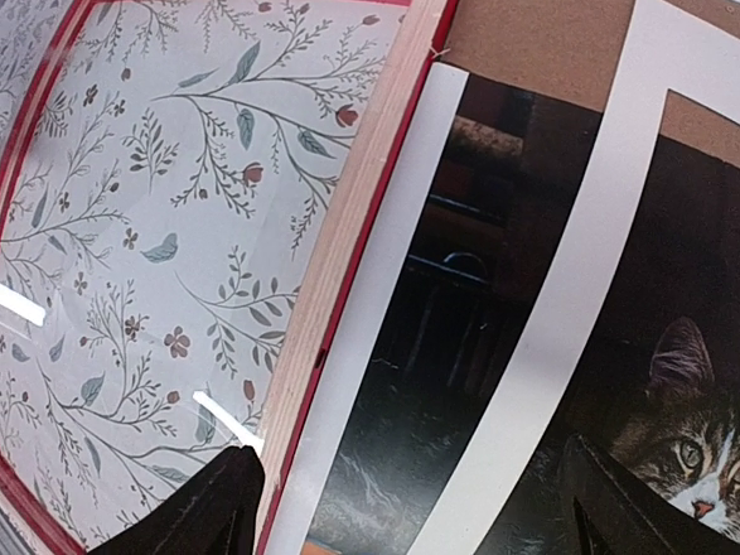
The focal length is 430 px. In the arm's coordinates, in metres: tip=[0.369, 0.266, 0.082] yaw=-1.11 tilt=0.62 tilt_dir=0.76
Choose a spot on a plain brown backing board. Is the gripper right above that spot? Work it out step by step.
Plain brown backing board: at (543, 15)
Where the gripper would land: (443, 409)
Gap right in the picture ≈ 0.056 m
Gap up in the picture ≈ 0.169 m
Picture right, in the arm's axes = (cos(yaw), sin(yaw)) = (cos(-1.11), sin(-1.11)) = (0.445, -0.896)
Picture up, in the arm's axes = (-sin(yaw), cos(yaw)) = (0.896, 0.445)
Move = gap right · picture right + gap up · picture up = 0.056 · (0.445, -0.896) + 0.169 · (0.896, 0.445) = (0.176, 0.025) m
New position = tip + move = (0.369, 0.266) + (0.176, 0.025) = (0.545, 0.291) m
Length of the move = √(0.176² + 0.025²) = 0.178 m
Lined up (within 0.02 m)? 0.178 ≥ 0.02, so no
